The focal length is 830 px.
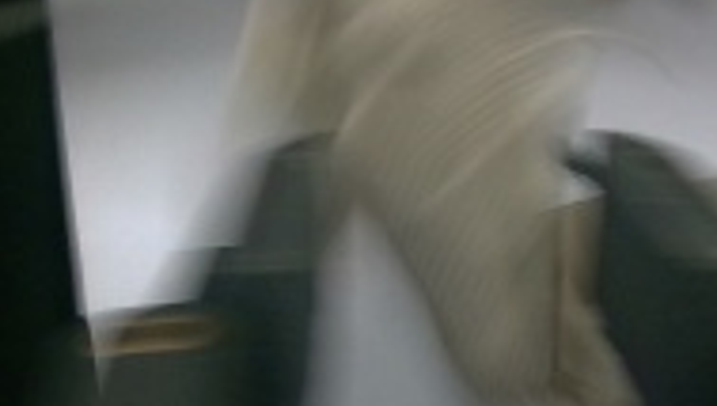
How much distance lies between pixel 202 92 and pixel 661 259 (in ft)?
0.558

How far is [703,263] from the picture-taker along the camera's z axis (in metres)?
0.080

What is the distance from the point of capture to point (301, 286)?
0.276ft

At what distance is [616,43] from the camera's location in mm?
238

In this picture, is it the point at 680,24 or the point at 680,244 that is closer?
the point at 680,244

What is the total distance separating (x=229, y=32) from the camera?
25.4 cm

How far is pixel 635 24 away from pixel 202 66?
12.9cm

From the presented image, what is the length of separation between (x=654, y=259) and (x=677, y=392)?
0.047ft

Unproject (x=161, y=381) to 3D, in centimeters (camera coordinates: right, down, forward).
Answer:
(-1.6, 1.5, 6.8)

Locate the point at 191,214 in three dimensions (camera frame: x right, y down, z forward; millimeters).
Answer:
(-40, 3, 202)

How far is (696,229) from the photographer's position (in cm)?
8.7

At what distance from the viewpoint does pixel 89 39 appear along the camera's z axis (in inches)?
9.99

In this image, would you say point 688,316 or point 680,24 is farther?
point 680,24

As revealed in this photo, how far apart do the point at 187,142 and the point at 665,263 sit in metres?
0.157

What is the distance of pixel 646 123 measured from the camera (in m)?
0.214

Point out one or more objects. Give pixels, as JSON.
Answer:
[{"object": "cloth", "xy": [449, 123]}]

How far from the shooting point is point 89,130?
0.226m
